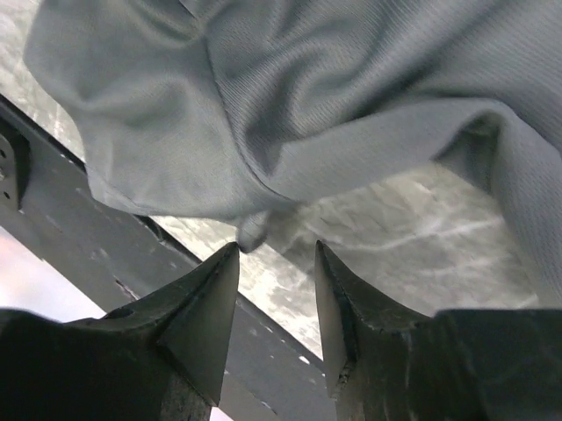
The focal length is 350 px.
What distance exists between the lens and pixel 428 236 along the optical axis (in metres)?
0.125

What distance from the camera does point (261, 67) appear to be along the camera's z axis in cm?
10.3

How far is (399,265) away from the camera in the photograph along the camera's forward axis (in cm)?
13.6

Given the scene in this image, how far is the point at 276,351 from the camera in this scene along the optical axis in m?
0.198

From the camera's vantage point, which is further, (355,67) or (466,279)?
(466,279)

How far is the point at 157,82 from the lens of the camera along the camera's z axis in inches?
4.52

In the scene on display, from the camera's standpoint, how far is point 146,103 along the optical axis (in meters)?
0.123

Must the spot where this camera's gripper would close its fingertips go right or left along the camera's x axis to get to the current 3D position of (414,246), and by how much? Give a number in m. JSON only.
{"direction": "right", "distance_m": 0.053}

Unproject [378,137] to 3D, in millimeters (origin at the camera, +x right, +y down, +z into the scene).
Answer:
(22, -18, 86)

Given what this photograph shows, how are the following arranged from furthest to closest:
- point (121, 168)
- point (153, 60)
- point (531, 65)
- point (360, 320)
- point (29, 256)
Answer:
1. point (29, 256)
2. point (121, 168)
3. point (153, 60)
4. point (531, 65)
5. point (360, 320)

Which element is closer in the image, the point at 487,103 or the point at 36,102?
the point at 487,103

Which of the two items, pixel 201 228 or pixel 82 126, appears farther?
pixel 201 228

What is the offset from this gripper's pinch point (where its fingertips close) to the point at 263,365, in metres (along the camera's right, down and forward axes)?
(-0.009, 0.077, 0.060)

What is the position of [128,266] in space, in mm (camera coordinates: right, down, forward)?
(-104, 37, 223)

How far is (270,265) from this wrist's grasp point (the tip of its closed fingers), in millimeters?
22

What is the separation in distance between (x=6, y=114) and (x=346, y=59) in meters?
0.218

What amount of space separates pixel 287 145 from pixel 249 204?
22 millimetres

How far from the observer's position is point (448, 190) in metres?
0.114

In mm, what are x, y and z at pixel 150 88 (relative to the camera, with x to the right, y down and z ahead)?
(-47, -42, 118)

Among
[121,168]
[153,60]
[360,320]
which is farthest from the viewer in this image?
[121,168]

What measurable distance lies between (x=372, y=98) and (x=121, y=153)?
0.107 m

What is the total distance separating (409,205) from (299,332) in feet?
0.320

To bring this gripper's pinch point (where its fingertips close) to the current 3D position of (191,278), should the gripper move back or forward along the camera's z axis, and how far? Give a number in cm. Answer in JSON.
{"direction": "back", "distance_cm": 4.7}

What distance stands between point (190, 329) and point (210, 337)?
0.066ft

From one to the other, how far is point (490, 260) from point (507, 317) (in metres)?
0.098

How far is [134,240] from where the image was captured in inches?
8.23

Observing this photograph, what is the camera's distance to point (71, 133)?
0.191m
